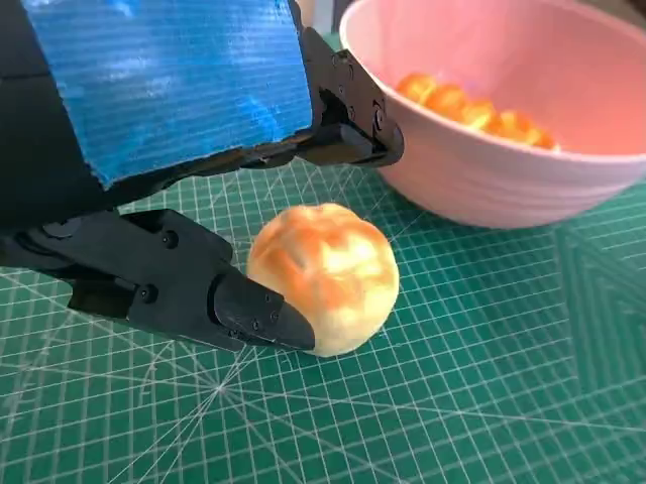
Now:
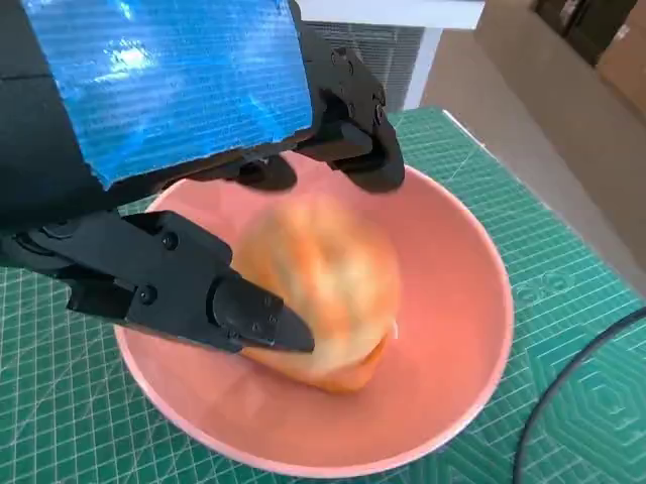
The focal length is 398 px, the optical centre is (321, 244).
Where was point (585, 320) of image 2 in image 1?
out of view
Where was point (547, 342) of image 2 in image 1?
out of view
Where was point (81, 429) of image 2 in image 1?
[263, 206]
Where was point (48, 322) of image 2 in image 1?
hidden
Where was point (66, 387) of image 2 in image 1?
[245, 177]
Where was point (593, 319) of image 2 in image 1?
out of view
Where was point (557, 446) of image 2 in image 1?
out of view
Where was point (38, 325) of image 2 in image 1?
hidden
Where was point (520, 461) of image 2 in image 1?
out of view
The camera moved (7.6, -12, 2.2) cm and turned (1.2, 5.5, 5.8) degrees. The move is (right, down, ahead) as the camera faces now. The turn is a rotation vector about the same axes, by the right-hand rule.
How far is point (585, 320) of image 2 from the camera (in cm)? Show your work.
Match in image 1: out of view, so can't triangulate
Depth ≈ 31.2 cm
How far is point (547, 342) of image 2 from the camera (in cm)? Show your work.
Match in image 1: out of view, so can't triangulate
Depth ≈ 29.5 cm
